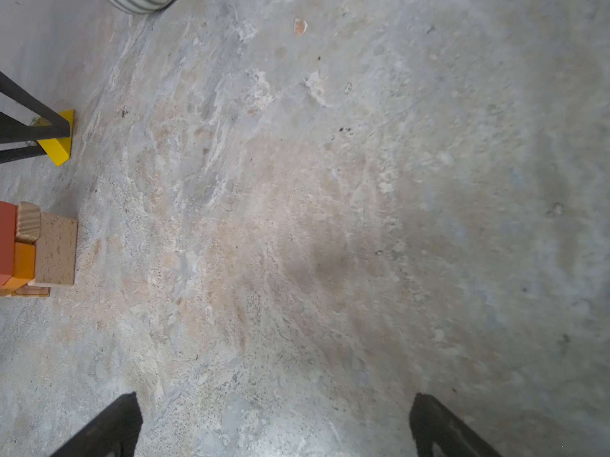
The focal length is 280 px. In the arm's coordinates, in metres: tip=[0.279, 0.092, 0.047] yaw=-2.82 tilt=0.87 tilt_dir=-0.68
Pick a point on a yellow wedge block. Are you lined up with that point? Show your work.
Yellow wedge block: pixel (56, 147)
Where the gripper would land if lowered vertically: (314, 389)
Gap right in the picture ≈ -0.277 m
Gap up in the picture ≈ 0.199 m
Picture right, in the arm's axes = (cos(yaw), sin(yaw)) = (cos(-2.82), sin(-2.82)) = (-0.949, -0.316)
Picture up, in the arm's axes = (-sin(yaw), cos(yaw)) = (0.316, -0.949)
Move = gap right × picture right + gap up × picture up = -0.277 × (-0.949, -0.316) + 0.199 × (0.316, -0.949) = (0.326, -0.101) m
New position = tip + move = (0.279, 0.092) + (0.326, -0.101) = (0.605, -0.009) m
Distance to move = √(0.326² + (-0.101)²) = 0.341 m
Lined up (within 0.02 m)? 0.341 ≥ 0.02, so no
